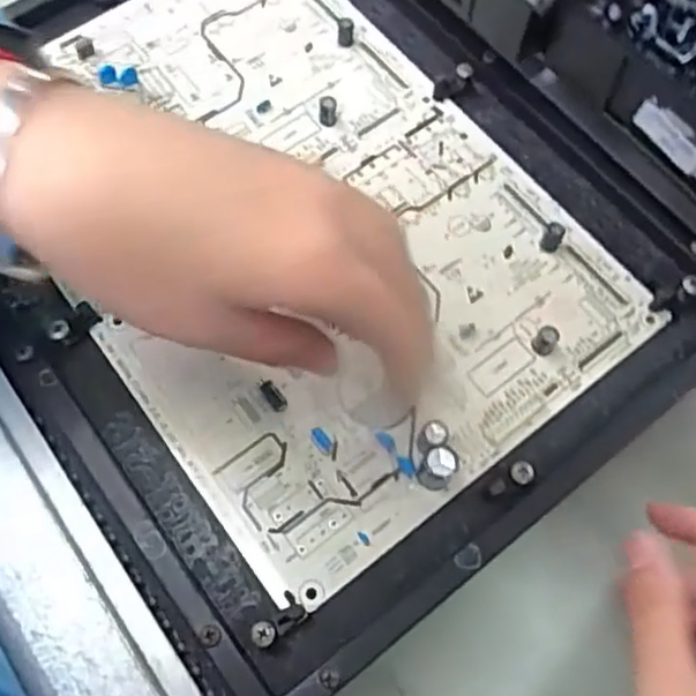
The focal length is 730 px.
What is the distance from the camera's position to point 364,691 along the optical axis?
35.6cm

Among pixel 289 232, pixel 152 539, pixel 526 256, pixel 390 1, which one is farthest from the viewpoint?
pixel 390 1

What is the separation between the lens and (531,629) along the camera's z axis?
1.183 ft

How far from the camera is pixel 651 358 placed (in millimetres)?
307

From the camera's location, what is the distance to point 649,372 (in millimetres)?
303

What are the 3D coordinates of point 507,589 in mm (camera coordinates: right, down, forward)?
(78, 118, 367)

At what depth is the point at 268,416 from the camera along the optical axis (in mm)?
288

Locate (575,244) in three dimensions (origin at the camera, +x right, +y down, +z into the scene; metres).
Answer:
(0.099, -0.046, 0.323)

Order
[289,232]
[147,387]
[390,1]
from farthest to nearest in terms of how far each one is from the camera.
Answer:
[390,1] > [147,387] > [289,232]

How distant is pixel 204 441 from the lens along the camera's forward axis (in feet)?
0.929

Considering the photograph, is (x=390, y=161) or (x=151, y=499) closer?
(x=151, y=499)

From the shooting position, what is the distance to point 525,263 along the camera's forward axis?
32.0 centimetres

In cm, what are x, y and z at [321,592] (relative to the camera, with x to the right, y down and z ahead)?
(-1.0, 8.8, 26.6)

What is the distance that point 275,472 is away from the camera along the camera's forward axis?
0.280 meters

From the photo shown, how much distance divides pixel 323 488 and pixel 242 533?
1.36 inches

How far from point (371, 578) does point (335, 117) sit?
8.05 inches

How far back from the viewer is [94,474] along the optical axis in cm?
27.2

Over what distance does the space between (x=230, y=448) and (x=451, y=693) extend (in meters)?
0.173

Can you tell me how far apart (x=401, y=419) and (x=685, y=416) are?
19.9cm

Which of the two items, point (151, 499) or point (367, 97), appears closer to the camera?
point (151, 499)

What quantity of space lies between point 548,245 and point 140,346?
180 millimetres

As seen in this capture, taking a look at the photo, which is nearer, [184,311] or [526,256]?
[184,311]

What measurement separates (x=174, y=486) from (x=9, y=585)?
65 millimetres
